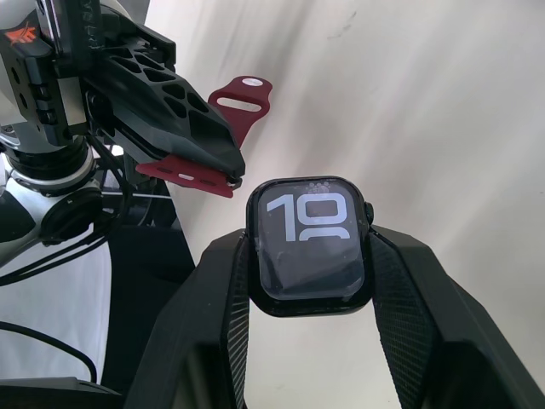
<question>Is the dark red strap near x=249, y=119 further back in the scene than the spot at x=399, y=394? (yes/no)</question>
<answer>Yes</answer>
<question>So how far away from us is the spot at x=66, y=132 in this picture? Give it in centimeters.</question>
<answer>13.6 cm</answer>
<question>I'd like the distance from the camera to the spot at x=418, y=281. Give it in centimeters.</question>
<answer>6.8 cm</answer>
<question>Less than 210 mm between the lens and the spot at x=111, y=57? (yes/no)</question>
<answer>Yes</answer>
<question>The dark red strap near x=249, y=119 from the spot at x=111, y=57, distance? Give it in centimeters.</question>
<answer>5.6 cm</answer>
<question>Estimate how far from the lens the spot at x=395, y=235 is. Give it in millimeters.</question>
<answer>89 mm</answer>
